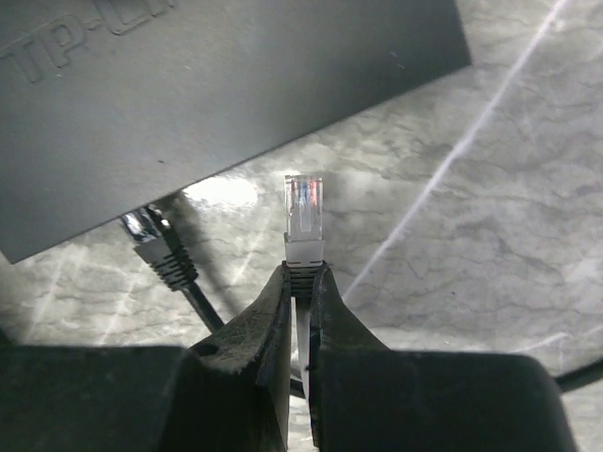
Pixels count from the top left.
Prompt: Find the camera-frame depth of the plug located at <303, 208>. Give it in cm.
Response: approximately 13.0 centimeters

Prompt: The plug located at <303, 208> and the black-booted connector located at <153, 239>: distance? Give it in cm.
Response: approximately 5.4 centimeters

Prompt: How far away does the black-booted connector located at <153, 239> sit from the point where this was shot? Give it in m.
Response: approximately 0.141 meters

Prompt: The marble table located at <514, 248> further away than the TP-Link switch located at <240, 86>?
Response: yes

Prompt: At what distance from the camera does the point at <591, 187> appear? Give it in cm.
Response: approximately 13.5 centimeters

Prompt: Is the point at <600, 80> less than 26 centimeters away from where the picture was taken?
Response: yes

